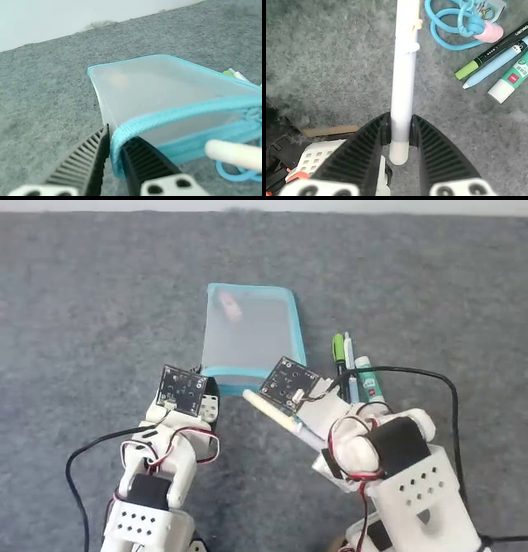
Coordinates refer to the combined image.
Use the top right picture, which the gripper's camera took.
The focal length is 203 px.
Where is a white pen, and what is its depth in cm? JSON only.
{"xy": [405, 47], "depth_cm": 11.2}
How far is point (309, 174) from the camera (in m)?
0.207
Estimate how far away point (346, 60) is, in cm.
21.3
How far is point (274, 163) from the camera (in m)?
0.222
